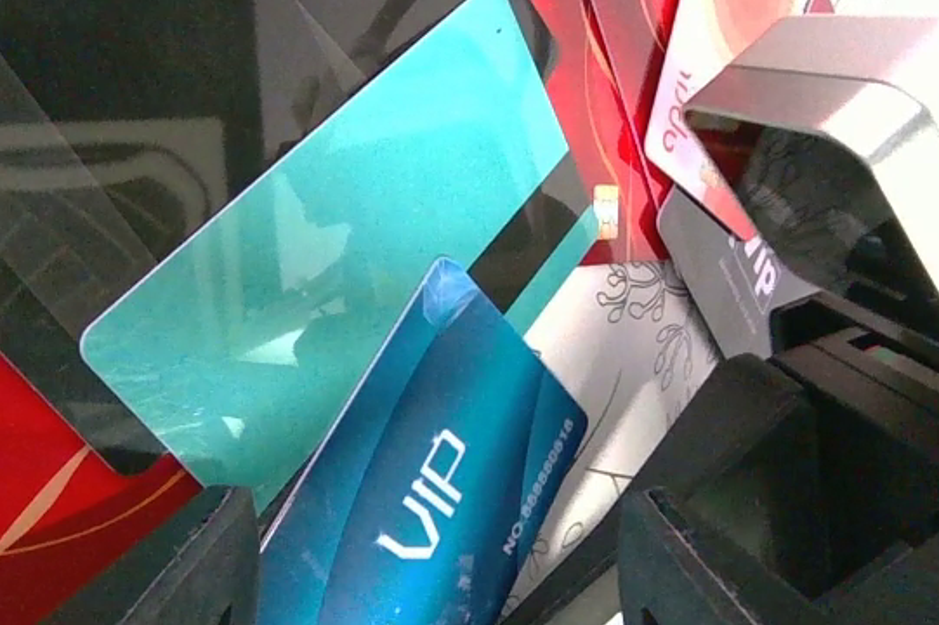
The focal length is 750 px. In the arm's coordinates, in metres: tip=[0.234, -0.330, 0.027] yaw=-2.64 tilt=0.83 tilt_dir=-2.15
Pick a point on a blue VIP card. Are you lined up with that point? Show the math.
Blue VIP card: at (394, 547)
Spot straight below the gripper: (351, 489)
Offset right in the image ≈ 0.008 m
Offset up in the image ≈ -0.011 m
Image right, in the arm's axes = (cos(yaw), sin(yaw)) = (cos(-2.64), sin(-2.64)) = (-0.877, -0.481)
Image up, in the arm's axes = (-sin(yaw), cos(yaw)) = (0.481, -0.877)
Move = offset right × image right + offset up × image up = 0.008 × (-0.877, -0.481) + (-0.011) × (0.481, -0.877) = (-0.012, 0.006) m
Goal = tip + move = (0.234, -0.330) + (-0.012, 0.006) = (0.222, -0.324) m
Distance to move = √((-0.012)² + 0.006²) = 0.013 m
Lined up (within 0.02 m)? 0.013 < 0.02, so yes
